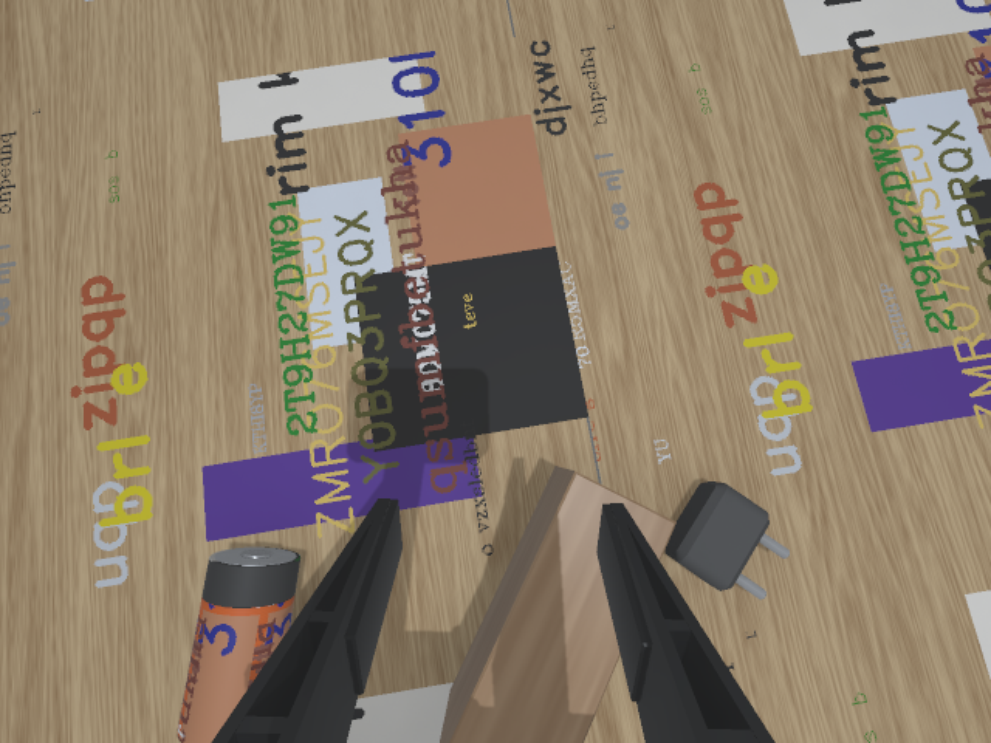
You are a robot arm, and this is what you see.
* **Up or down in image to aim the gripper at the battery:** down
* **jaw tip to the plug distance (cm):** 12.5
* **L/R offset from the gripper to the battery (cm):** left by 9.4
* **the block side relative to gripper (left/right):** right
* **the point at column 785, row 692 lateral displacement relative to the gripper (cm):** right by 11.7
